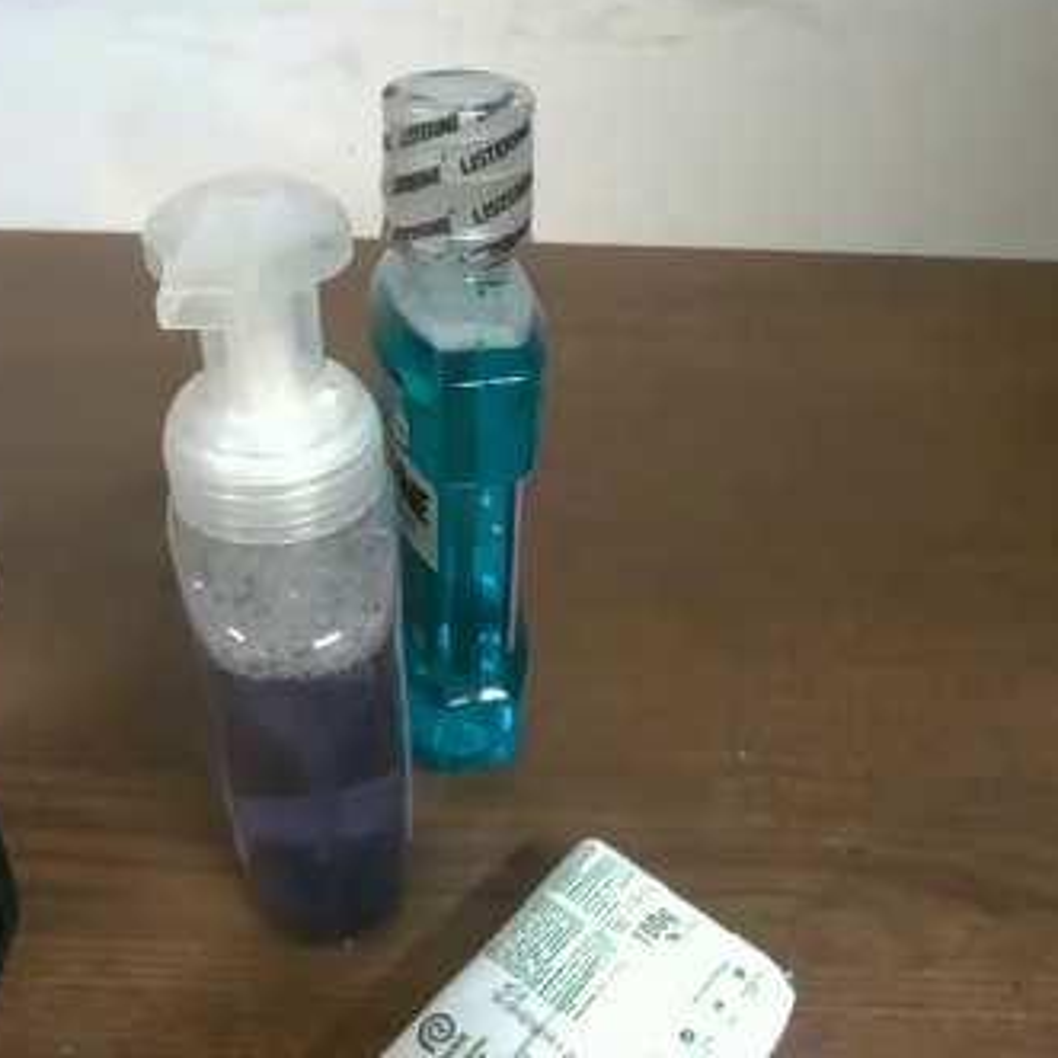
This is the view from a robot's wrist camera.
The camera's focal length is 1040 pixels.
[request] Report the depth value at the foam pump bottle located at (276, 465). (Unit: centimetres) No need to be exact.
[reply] About 18 cm
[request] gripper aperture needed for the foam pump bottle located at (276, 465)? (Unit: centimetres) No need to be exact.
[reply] About 4 cm
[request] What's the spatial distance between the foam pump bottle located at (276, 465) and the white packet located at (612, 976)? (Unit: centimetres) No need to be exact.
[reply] About 12 cm
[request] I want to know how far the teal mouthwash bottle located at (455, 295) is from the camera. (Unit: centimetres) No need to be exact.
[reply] About 21 cm
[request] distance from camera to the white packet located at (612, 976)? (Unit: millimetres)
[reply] About 207 mm
